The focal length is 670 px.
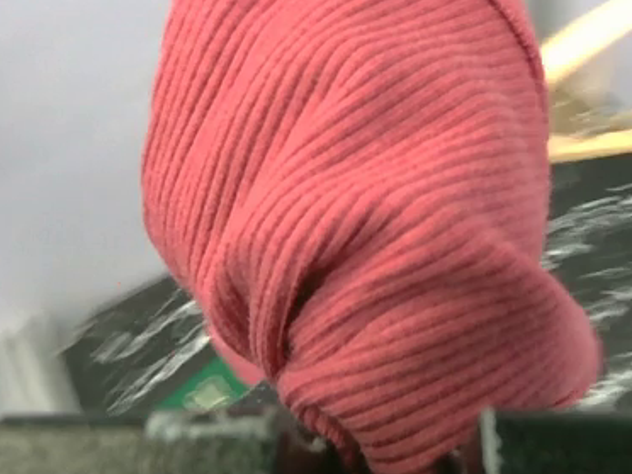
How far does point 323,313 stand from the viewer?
0.07 metres

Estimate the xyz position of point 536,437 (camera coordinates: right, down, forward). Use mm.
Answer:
(11, 10, 33)

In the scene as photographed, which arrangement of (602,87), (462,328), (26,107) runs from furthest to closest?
1. (602,87)
2. (26,107)
3. (462,328)

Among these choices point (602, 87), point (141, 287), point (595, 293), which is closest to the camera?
point (595, 293)

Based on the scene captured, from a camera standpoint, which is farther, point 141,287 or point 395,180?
point 141,287

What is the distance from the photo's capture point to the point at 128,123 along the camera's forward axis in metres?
0.68

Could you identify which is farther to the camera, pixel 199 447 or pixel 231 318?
pixel 231 318

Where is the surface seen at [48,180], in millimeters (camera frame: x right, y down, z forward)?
(-258, -55, 679)

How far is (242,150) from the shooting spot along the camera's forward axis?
0.08 m

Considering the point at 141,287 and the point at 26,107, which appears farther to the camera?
the point at 141,287

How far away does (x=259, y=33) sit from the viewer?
0.263 ft

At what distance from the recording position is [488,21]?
84 millimetres

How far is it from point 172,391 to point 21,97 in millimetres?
312

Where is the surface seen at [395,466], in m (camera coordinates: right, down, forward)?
(0.008, 0.023, 0.068)

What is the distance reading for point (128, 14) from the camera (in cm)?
60.5

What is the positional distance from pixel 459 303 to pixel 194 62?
0.142 ft

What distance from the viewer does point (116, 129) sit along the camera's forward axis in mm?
675

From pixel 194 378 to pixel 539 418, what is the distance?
64.0 cm

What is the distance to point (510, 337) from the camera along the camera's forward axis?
7.3cm

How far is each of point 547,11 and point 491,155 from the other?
2.848 ft

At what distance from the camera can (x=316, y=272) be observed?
0.236 feet
